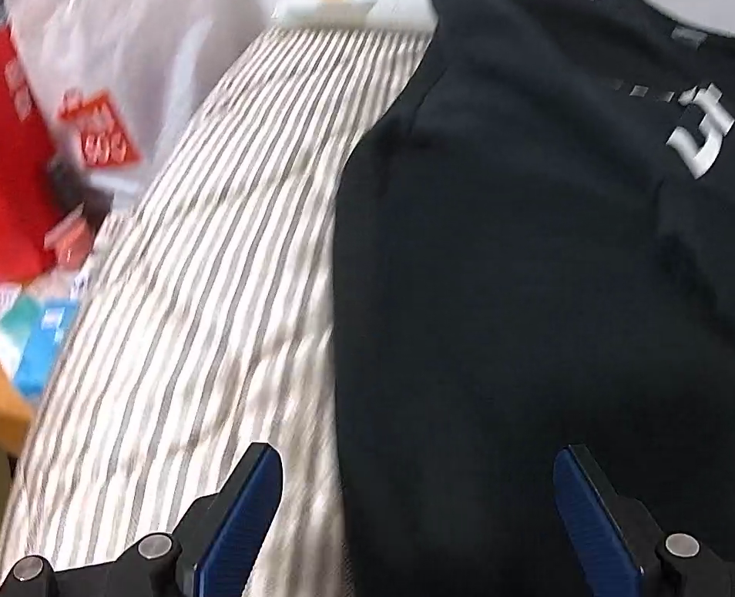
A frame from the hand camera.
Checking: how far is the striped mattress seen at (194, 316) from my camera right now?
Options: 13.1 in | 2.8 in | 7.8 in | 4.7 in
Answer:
7.8 in
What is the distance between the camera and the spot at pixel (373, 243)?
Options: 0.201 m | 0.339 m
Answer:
0.201 m
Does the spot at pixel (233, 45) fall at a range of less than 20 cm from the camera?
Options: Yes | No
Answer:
No
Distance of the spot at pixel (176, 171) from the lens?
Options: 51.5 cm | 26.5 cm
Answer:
26.5 cm
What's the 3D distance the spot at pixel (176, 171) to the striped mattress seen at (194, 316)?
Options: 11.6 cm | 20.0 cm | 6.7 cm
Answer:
11.6 cm
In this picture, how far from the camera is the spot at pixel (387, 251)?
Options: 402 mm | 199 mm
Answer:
199 mm
